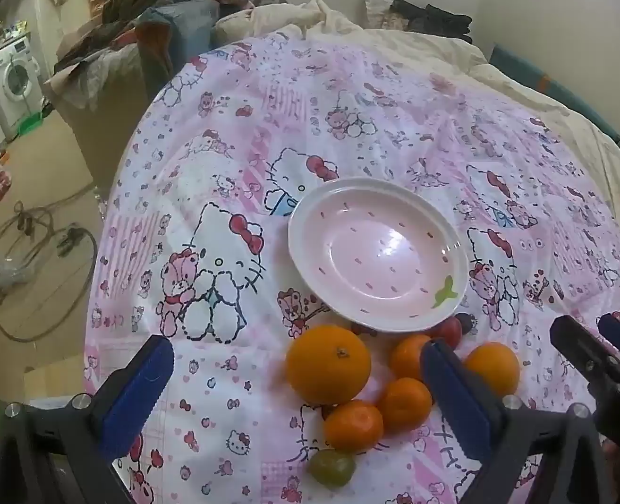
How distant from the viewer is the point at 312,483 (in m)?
0.161

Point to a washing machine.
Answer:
(13, 78)

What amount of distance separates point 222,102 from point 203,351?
38.9cm

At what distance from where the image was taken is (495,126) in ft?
1.830

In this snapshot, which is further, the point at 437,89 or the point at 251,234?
the point at 437,89

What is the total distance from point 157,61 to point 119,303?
0.378 m

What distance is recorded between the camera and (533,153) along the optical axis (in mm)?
539

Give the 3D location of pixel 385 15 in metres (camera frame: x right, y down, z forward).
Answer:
(0.416, -1.243, 1.121)

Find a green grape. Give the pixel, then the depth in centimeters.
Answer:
[332,468], 15.6 centimeters

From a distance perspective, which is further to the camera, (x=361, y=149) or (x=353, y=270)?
(x=361, y=149)

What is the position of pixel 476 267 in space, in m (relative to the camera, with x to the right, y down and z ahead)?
(0.201, 0.017, 0.310)

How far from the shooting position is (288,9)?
0.721m

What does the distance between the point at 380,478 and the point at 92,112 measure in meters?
0.859

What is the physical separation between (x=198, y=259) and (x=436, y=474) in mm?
278

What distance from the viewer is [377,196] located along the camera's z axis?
13.85 inches

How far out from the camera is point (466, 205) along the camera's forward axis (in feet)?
1.211

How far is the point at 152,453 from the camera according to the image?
0.148 m

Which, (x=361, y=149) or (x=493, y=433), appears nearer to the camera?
(x=493, y=433)

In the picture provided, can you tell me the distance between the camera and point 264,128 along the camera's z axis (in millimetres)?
401

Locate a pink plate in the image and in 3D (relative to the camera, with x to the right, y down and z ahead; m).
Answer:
[377,255], at (0.074, 0.004, 0.314)
